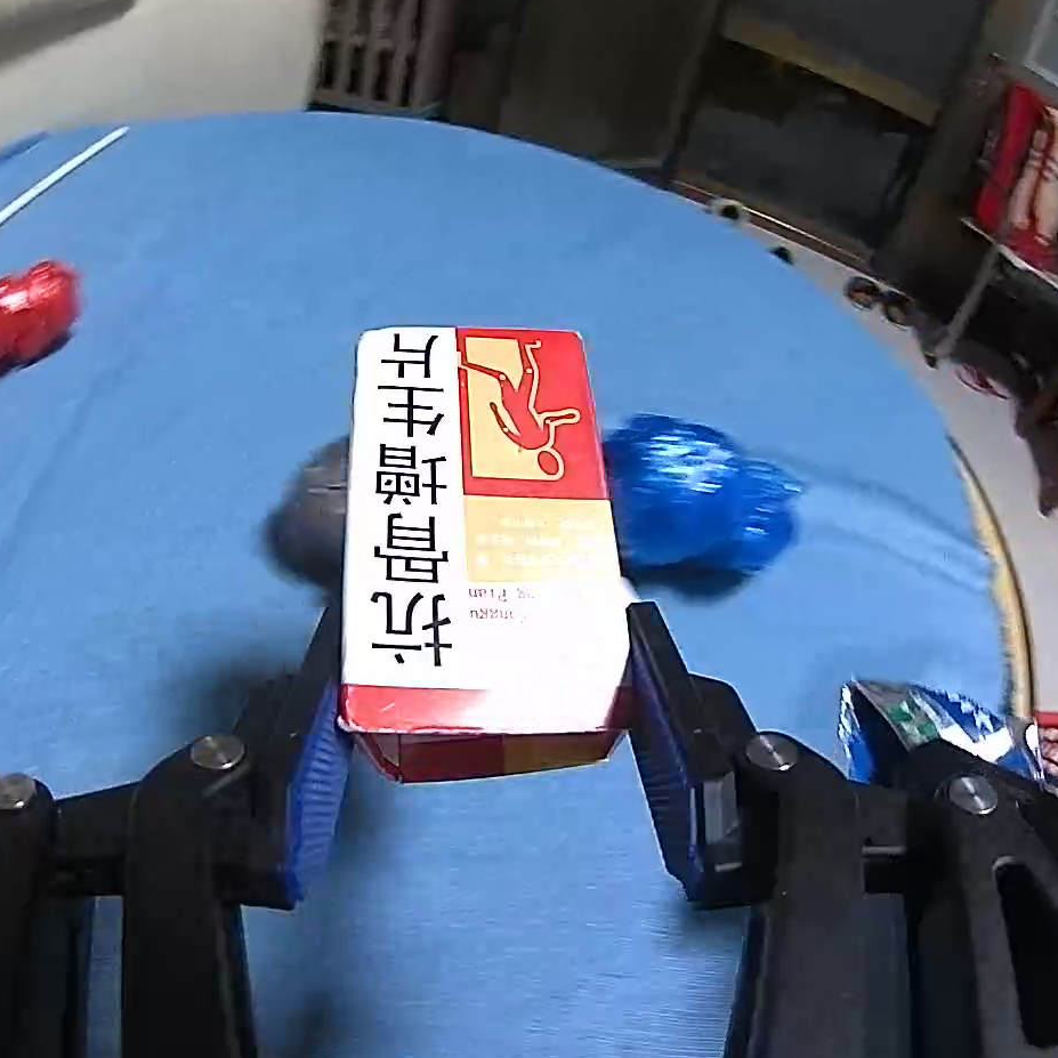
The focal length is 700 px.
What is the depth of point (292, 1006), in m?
0.15
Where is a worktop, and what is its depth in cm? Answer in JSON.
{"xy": [87, 571], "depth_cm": 25.2}
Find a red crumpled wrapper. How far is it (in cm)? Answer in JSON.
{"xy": [16, 320], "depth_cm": 30.7}
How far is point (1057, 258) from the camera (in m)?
1.80
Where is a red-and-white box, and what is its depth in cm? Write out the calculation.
Location: (479, 524)
Endpoints: (346, 528), (615, 534)
Size in the image = √((615 − 346)² + (534 − 528)²) = 269 px
Actual size ≈ 4.5 cm
Distance = focal length × actual size ÷ size in the image = 700 × 4.5 ÷ 269 = 11.7 cm
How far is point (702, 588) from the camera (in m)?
0.31
